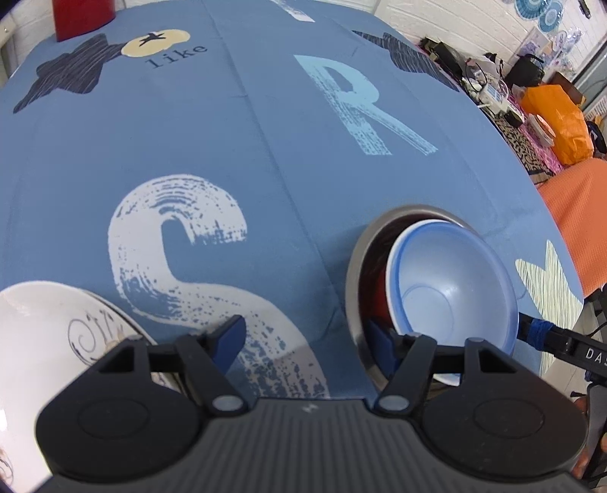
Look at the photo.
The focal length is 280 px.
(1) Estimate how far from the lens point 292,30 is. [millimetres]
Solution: about 372 millimetres
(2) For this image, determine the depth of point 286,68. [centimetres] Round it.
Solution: about 30 centimetres
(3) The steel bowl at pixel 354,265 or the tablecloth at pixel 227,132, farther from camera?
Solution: the tablecloth
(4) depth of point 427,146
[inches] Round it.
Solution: about 12 inches
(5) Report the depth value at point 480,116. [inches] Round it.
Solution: about 17 inches
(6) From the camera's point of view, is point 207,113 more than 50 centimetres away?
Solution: no
